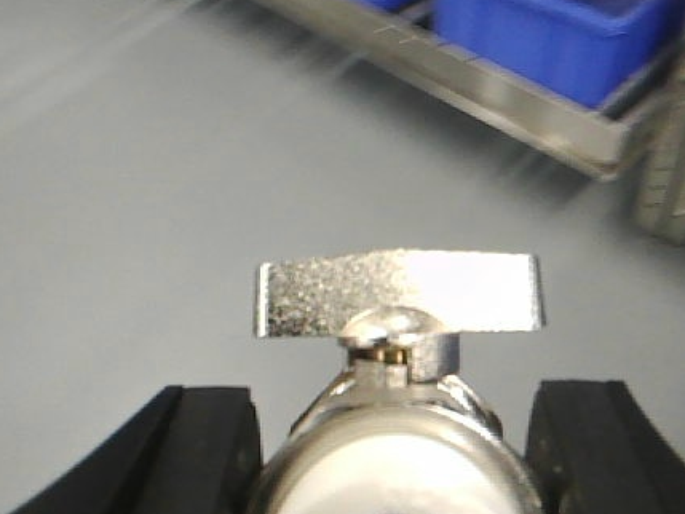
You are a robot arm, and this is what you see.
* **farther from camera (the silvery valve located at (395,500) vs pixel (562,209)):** Pixel (562,209)
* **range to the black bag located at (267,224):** No black bag visible
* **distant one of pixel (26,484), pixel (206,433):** Pixel (26,484)
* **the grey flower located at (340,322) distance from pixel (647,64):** Not in the image
